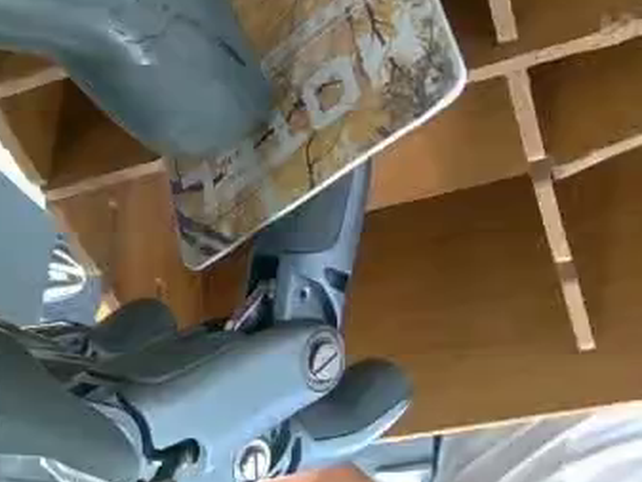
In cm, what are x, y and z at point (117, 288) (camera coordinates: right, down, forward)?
(-4.8, 1.1, 19.1)

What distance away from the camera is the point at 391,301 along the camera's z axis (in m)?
0.213

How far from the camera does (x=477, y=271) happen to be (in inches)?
8.23

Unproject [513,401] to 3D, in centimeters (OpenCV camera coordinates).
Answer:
(4.2, 3.5, 19.2)

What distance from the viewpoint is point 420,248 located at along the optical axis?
0.217 meters

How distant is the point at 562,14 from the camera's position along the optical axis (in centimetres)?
14.6

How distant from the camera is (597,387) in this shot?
0.189m

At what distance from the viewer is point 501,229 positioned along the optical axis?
21.2 centimetres

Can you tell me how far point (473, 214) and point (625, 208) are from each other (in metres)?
0.036

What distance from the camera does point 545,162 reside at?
16.2cm

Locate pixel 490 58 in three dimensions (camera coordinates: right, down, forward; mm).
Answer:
(30, -32, 147)

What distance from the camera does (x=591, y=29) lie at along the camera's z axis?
5.60 inches

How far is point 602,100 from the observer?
0.163m

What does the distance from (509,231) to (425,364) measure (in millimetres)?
40
